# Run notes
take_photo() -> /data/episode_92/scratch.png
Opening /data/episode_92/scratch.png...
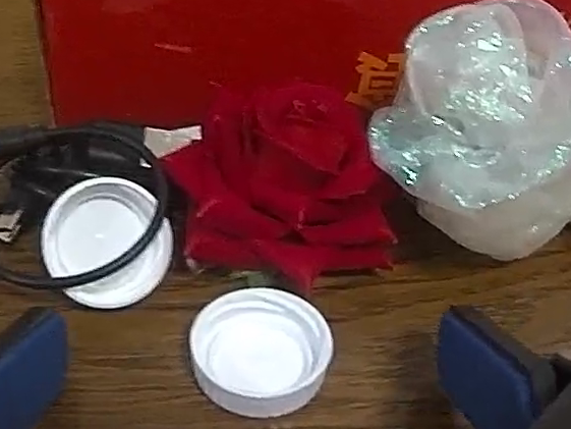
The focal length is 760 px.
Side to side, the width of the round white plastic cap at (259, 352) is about 3.1 cm.
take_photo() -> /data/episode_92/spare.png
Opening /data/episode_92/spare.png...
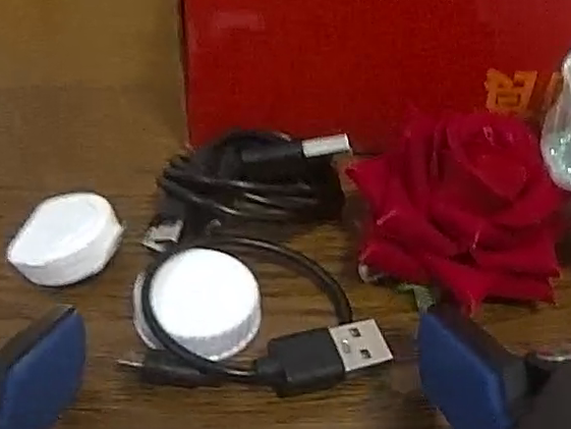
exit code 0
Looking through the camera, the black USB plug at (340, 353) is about 16.4 cm away.
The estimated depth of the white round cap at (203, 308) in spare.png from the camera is 17.1 cm.
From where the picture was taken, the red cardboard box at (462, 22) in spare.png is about 20.4 cm away.
